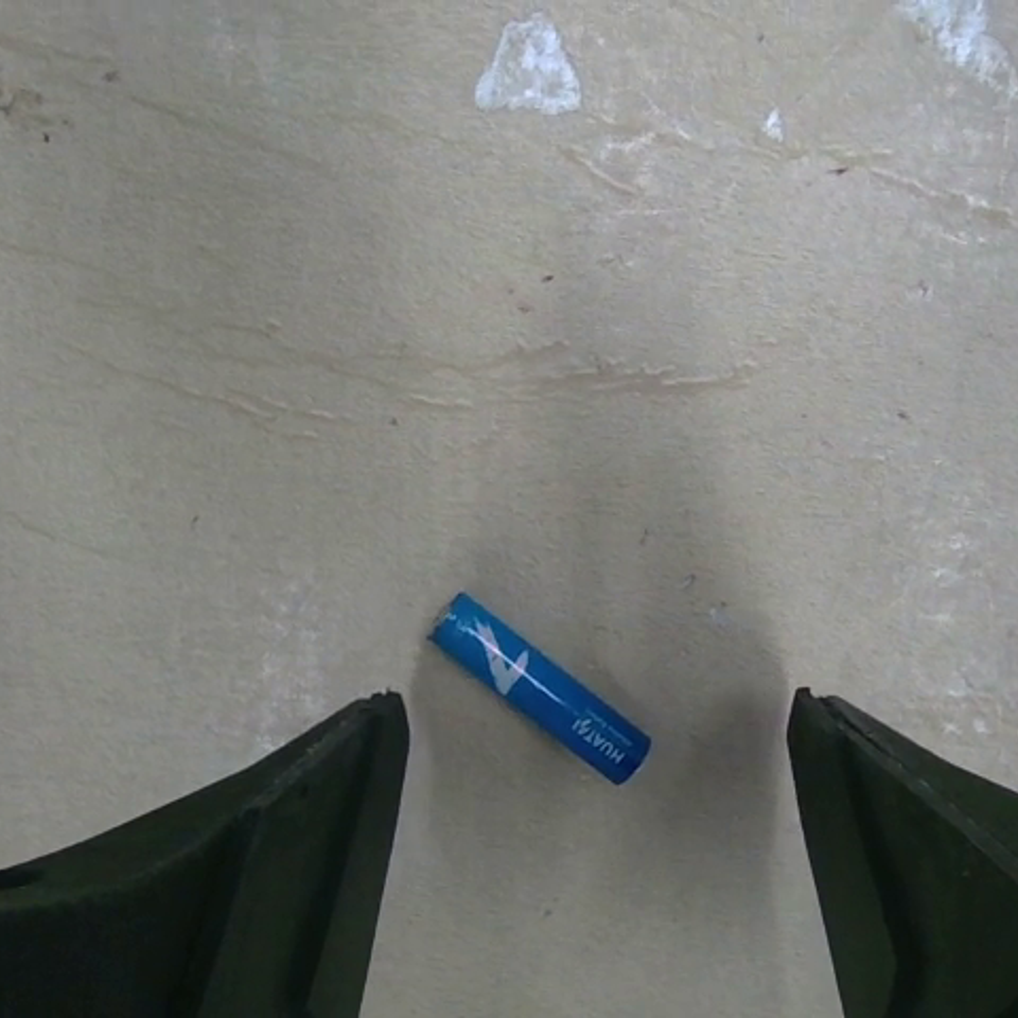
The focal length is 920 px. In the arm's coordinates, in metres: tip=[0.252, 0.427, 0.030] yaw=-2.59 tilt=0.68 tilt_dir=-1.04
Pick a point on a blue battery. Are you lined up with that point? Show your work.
Blue battery: at (539, 690)
Going straight down, the gripper lands at: (598, 656)
Offset right in the picture ≈ -0.010 m
Offset up in the picture ≈ -0.003 m
Picture right, in the arm's axes = (cos(yaw), sin(yaw)) = (cos(-2.59), sin(-2.59)) = (-0.852, -0.524)
Picture up, in the arm's axes = (-sin(yaw), cos(yaw)) = (0.524, -0.852)
Move = offset right × picture right + offset up × picture up = -0.010 × (-0.852, -0.524) + (-0.003) × (0.524, -0.852) = (0.007, 0.008) m
New position = tip + move = (0.252, 0.427) + (0.007, 0.008) = (0.259, 0.435) m
Distance to move = √(0.007² + 0.008²) = 0.011 m
Lined up (within 0.02 m)? 0.011 < 0.02, so yes
